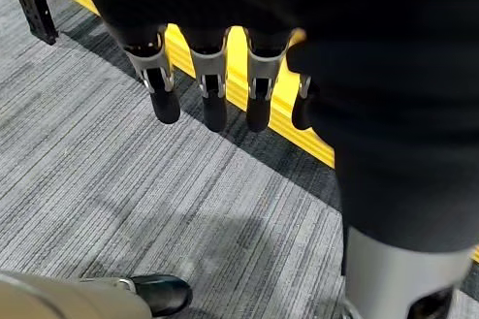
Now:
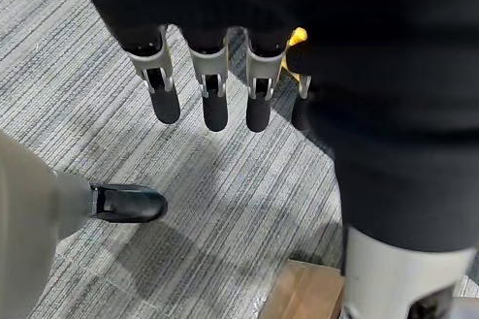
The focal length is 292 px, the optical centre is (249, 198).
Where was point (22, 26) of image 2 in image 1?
[52, 135]
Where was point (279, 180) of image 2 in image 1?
[307, 253]
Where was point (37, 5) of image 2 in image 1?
[66, 116]
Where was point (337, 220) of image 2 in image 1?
hidden
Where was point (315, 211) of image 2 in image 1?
hidden
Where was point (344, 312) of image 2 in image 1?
on the gripper
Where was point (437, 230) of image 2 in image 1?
on the gripper
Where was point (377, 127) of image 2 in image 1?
on the gripper
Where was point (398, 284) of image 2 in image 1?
on the gripper
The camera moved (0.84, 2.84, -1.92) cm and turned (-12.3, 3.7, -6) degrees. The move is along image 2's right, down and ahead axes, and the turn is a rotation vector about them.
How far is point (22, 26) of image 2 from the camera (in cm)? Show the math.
Same point in image 1: (52, 135)
Lens distortion: small
Without the rotation = (52, 135) rotated by (12.3, -3.7, 6) degrees = (17, 35)
Disparity in y = 35 - 26 = 9 px, too small to triangulate
Depth by eye ~ 54.5 cm
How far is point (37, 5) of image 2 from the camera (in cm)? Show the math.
Same point in image 1: (66, 116)
Lens distortion: small
Without the rotation = (66, 116) rotated by (12.3, -3.7, 6) degrees = (33, 13)
Disparity in y = 13 - 5 = 8 px, too small to triangulate
Depth by eye ~ 55.7 cm
